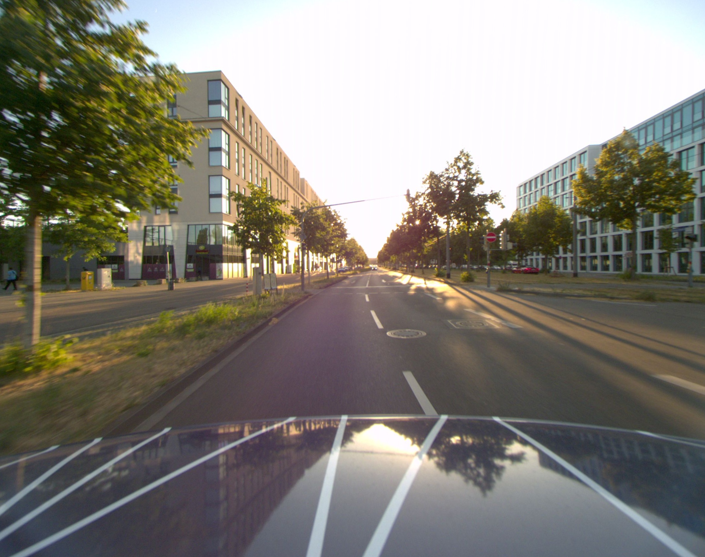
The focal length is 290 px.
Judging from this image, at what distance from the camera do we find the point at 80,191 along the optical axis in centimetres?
353

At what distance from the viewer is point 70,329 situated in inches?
351

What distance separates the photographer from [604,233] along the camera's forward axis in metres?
53.9

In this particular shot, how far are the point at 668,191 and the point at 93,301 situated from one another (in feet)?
112

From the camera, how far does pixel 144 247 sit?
3605 centimetres

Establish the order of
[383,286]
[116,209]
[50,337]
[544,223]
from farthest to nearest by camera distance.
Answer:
[544,223] > [383,286] > [50,337] > [116,209]

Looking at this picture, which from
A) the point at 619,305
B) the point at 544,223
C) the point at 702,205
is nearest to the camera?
the point at 619,305

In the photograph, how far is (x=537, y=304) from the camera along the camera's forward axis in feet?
37.0

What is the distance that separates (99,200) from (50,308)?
13.7 m

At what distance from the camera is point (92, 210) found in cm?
413

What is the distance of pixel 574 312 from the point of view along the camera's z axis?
931 cm

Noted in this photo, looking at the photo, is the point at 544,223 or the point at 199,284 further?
the point at 544,223

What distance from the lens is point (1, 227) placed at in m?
27.4

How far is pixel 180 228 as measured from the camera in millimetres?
35435

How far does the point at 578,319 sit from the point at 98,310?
17.7 meters

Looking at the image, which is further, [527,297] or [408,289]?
[408,289]

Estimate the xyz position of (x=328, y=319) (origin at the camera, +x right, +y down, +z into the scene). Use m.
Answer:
(-0.79, 1.30, 9.40)

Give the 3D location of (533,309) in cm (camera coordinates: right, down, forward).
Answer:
(601, 103, 1005)

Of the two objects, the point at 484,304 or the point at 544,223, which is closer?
the point at 484,304

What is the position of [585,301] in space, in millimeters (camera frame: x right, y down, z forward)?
(8781, 843, 11432)

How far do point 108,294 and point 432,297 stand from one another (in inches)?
777

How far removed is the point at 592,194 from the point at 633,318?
58.5ft

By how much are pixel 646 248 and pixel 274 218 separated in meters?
58.6
